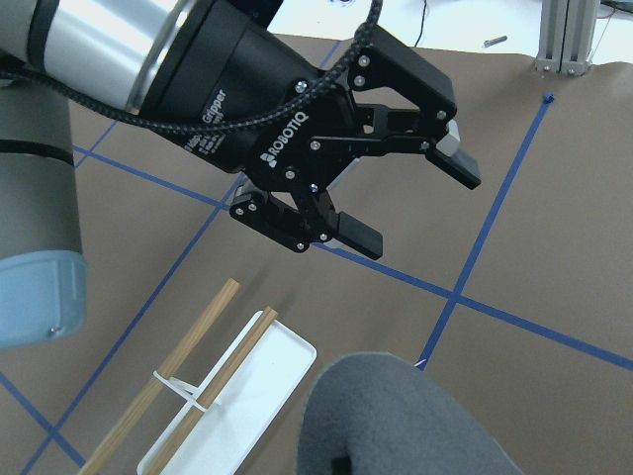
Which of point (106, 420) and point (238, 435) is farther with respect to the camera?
point (106, 420)

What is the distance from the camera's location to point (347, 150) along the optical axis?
0.855 feet

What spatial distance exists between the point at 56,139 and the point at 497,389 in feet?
1.487

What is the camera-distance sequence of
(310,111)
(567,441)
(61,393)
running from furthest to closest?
1. (61,393)
2. (567,441)
3. (310,111)

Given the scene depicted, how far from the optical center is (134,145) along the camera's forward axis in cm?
92.2

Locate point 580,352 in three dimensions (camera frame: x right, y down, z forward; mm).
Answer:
(268, 119, 466)

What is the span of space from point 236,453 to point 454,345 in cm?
28.0

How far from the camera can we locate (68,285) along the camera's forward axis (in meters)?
0.262

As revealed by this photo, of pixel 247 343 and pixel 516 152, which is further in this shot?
pixel 516 152

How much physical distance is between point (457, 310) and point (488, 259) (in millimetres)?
75

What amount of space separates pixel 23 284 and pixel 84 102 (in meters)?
0.105

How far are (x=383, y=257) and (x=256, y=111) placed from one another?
15.37 inches

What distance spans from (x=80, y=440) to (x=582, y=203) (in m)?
0.711

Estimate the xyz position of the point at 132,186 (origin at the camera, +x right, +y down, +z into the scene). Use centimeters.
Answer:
(-34.7, -9.3, 85.6)

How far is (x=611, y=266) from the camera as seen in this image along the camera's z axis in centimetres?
49.9

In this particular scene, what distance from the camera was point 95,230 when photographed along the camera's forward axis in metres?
0.827

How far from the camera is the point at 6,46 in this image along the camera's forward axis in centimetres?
21.7

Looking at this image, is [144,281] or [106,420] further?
[144,281]

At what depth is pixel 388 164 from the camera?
0.677 m

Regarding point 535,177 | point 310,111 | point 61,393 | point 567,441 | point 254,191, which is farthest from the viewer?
point 61,393

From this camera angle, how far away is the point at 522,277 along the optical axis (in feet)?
1.724

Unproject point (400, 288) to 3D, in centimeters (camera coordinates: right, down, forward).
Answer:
(10.2, 6.5, 56.9)

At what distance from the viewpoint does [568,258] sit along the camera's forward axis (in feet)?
1.705
